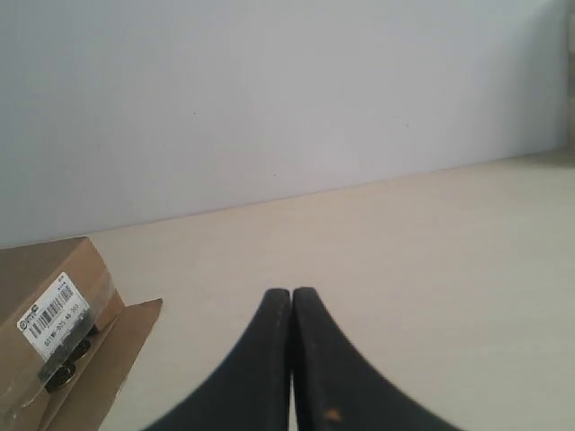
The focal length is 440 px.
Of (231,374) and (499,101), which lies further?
(499,101)

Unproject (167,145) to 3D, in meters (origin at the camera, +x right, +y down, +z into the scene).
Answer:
(-0.193, -0.084, 0.722)

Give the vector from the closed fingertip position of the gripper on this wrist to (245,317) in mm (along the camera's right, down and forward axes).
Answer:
(-47, 101, 377)

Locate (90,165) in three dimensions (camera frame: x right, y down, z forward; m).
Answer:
(-0.327, -0.053, 0.745)

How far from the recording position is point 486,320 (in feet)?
1.370

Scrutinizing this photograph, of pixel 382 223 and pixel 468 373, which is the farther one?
pixel 382 223

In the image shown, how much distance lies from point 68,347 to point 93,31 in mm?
430

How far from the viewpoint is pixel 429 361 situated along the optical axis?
389 mm

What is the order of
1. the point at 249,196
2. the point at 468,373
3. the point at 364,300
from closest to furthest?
the point at 468,373
the point at 364,300
the point at 249,196

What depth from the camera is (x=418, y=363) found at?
0.389 metres

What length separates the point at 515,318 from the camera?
16.25 inches

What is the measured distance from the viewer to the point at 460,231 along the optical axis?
1.828ft

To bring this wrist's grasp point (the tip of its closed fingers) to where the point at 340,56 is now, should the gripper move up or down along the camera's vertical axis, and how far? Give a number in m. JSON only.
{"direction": "up", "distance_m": 0.238}

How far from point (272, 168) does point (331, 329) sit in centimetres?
64.9

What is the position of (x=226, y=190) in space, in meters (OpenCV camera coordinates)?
(-0.102, -0.011, 0.761)

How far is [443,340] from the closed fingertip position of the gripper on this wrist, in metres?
0.333

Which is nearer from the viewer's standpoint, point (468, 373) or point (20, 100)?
point (468, 373)

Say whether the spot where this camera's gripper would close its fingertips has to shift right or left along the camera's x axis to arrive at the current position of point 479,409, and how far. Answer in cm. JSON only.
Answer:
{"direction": "right", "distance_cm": 14.5}

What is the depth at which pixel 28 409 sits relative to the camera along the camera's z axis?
39.7 centimetres

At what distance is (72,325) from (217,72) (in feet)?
1.286

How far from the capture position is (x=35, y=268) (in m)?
0.474

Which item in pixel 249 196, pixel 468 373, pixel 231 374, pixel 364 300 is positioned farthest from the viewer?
pixel 249 196

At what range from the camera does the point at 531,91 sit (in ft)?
2.168

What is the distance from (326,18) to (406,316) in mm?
411

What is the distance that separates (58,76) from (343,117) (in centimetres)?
43.3

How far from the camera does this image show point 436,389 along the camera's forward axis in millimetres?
363

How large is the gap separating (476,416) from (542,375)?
67 mm
